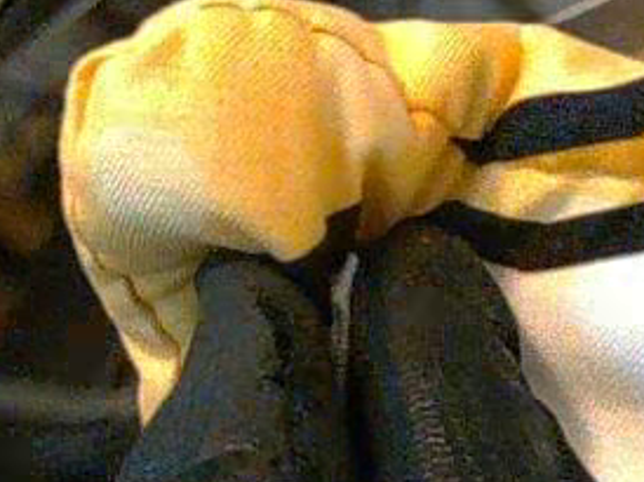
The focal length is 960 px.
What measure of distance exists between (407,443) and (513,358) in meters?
0.016

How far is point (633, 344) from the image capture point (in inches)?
3.68

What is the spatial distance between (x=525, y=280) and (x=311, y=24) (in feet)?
0.118

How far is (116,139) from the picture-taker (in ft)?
0.307

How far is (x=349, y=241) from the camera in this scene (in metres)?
0.097

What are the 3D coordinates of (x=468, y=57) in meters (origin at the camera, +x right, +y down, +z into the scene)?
(0.016, -0.021, 0.107)

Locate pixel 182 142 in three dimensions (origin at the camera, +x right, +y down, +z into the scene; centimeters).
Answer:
(-1.4, -1.0, 9.2)

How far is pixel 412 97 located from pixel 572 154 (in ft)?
0.064

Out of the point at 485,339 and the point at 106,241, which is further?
the point at 106,241

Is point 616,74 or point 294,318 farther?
point 616,74

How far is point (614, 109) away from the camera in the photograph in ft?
0.350

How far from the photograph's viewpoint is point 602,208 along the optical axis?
10.6 centimetres

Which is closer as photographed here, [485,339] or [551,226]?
[485,339]

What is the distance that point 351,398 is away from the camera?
0.246 ft

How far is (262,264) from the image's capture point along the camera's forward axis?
0.091 metres

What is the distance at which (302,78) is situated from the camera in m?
0.096

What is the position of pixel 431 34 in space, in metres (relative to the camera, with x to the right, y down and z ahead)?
(0.012, -0.024, 0.109)

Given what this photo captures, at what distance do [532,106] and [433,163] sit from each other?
15 millimetres

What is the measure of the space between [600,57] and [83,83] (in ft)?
0.198

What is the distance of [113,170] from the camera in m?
0.094
